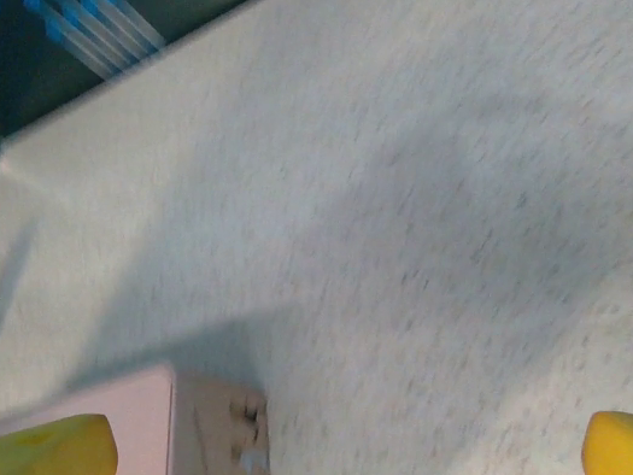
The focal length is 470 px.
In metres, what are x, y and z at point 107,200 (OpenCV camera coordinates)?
(-0.242, -0.042, 0.563)

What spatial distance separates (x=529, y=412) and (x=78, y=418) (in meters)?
0.221

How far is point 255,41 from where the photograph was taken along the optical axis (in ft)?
1.737

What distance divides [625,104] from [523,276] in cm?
12.1

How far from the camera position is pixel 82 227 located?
57.0 centimetres

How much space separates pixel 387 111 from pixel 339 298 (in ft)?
0.512

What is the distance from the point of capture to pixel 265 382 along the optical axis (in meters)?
0.334

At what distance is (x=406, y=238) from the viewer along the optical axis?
0.319 m

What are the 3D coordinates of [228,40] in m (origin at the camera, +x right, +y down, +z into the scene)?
(-0.101, -0.227, 0.562)

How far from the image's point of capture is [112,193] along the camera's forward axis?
563mm

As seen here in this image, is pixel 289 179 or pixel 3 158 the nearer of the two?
pixel 289 179

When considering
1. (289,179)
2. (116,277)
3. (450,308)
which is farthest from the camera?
(116,277)

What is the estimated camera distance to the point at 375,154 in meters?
0.366

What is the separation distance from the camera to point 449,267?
0.963ft

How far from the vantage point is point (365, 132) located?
15.02 inches

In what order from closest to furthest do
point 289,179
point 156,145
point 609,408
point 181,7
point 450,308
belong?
point 609,408, point 450,308, point 289,179, point 156,145, point 181,7

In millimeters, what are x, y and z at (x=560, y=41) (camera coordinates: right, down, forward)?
(166, -133, 317)

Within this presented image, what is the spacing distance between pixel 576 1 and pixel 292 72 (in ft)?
0.818

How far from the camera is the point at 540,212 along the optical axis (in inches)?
10.85

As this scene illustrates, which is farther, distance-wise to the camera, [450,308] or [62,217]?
[62,217]

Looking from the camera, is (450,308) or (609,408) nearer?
(609,408)

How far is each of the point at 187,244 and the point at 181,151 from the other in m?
0.125

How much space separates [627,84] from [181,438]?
0.330m
